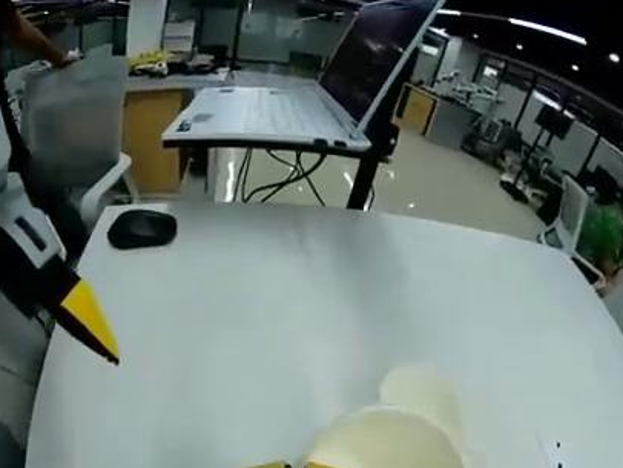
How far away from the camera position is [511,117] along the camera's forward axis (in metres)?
4.378

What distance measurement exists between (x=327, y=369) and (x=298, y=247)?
0.196 meters

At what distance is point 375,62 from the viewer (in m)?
0.416

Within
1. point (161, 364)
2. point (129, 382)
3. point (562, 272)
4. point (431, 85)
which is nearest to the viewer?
point (129, 382)

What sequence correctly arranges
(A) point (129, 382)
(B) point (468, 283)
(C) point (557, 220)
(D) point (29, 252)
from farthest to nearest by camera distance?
(C) point (557, 220)
(B) point (468, 283)
(A) point (129, 382)
(D) point (29, 252)

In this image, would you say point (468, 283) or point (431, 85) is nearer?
point (468, 283)

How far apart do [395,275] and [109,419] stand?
1.328 feet

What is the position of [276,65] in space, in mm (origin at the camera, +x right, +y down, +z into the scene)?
(-520, -2916, 4933)

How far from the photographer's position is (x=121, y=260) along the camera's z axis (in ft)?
1.212

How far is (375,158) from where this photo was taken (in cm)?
58.1

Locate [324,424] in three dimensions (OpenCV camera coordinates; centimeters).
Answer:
(1.4, 16.9, 25.2)

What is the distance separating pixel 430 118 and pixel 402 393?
4.575 m

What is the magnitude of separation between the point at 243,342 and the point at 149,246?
19.9 centimetres

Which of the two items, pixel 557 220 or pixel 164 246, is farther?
pixel 557 220

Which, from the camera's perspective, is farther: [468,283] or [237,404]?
[468,283]

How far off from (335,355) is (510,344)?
292 mm

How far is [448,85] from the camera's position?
4.328 meters

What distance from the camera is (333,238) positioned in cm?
49.8

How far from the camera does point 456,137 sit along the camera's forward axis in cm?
429.3

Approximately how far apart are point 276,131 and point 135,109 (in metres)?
1.503

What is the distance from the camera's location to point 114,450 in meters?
0.185

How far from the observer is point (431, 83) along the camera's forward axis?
188.36 inches

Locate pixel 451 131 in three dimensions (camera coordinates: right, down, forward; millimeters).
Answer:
(2013, -1580, 4228)
